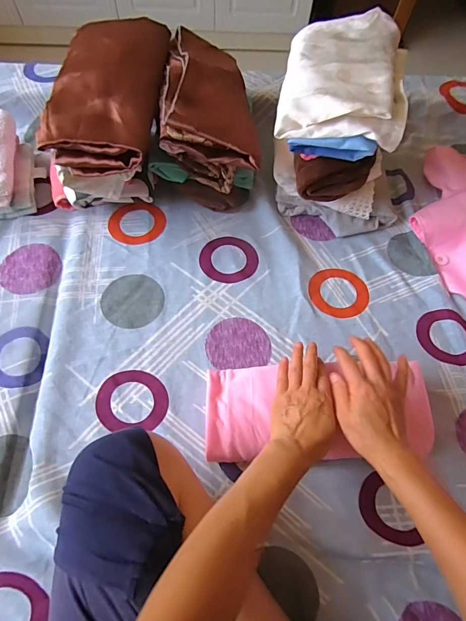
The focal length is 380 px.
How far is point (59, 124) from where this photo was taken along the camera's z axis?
0.501 meters

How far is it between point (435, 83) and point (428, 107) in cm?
6.6

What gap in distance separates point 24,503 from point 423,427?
0.503 metres

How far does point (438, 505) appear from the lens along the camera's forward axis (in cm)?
34.1

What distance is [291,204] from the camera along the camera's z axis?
657mm

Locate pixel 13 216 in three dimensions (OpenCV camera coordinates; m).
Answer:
(-0.371, -0.158, 0.634)

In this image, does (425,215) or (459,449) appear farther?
(425,215)

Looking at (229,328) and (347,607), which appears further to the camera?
(229,328)

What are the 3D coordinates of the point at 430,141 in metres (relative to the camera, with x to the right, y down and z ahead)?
(0.384, -0.329, 0.730)

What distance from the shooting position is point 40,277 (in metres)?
0.590

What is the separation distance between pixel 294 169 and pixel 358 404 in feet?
1.260

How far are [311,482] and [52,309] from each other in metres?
0.448

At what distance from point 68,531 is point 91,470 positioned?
53 millimetres

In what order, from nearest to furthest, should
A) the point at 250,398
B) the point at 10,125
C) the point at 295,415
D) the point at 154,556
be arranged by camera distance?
1. the point at 154,556
2. the point at 295,415
3. the point at 250,398
4. the point at 10,125

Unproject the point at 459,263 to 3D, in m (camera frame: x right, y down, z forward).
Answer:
(0.376, -0.078, 0.623)

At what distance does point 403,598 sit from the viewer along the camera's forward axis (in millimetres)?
427

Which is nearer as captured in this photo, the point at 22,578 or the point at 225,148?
the point at 22,578

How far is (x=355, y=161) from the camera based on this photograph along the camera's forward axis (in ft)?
1.788

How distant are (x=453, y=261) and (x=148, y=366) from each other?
52.5 centimetres

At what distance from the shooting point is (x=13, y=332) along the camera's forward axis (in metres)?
0.552

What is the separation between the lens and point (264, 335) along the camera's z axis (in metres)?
0.565

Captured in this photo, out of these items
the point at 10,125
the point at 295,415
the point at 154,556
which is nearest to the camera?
the point at 154,556

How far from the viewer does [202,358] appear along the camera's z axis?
54.5 centimetres
